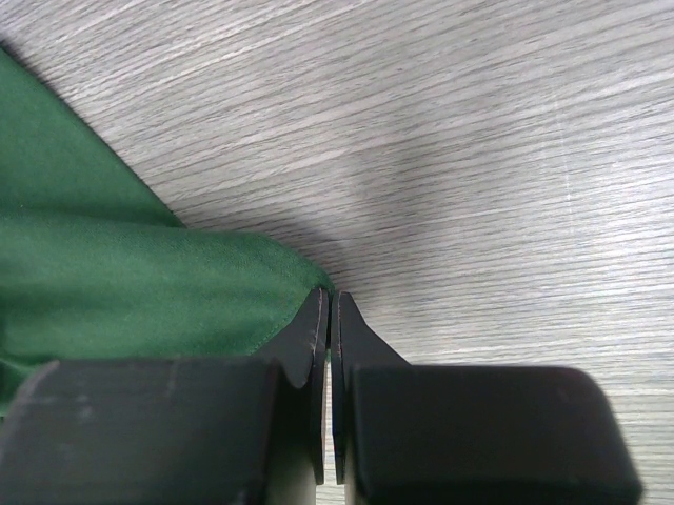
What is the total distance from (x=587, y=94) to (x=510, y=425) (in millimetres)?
127

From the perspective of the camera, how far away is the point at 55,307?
0.705 feet

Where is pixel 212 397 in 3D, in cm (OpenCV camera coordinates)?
(-1.0, 1.2, 3.3)

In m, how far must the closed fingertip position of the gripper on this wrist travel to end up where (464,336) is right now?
0.054

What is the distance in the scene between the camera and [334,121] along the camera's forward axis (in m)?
0.148

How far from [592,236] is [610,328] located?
0.035m

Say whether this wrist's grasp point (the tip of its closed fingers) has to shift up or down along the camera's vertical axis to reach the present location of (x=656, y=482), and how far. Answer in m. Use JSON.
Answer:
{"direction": "down", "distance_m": 0.069}

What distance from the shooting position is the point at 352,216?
157 millimetres

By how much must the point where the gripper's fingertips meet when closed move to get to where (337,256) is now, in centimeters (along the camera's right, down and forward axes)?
(0.2, -1.6, 1.5)

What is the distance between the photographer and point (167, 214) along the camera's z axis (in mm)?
182

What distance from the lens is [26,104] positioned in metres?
0.180

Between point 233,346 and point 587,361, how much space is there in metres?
0.147

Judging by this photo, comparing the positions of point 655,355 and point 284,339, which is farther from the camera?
point 655,355

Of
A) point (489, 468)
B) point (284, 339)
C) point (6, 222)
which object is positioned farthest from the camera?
point (6, 222)

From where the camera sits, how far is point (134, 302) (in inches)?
7.86

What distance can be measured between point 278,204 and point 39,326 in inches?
6.35

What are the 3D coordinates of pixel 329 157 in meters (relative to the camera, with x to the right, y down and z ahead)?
(-0.004, -0.035, 0.153)

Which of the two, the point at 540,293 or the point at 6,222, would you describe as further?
the point at 6,222

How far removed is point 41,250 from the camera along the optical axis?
7.81 inches

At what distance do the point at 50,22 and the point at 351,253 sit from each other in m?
0.158

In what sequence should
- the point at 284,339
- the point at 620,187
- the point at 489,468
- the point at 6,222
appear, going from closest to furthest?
the point at 489,468
the point at 284,339
the point at 620,187
the point at 6,222

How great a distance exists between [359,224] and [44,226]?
154mm

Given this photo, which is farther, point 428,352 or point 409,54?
point 428,352

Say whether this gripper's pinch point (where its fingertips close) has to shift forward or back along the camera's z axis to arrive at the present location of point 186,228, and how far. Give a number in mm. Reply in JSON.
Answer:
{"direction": "forward", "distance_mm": 32}

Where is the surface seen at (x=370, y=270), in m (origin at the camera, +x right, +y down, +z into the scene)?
(0.012, 0.007, 0.162)

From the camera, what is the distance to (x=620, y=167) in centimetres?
12.7

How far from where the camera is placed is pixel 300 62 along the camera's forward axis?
0.145 m
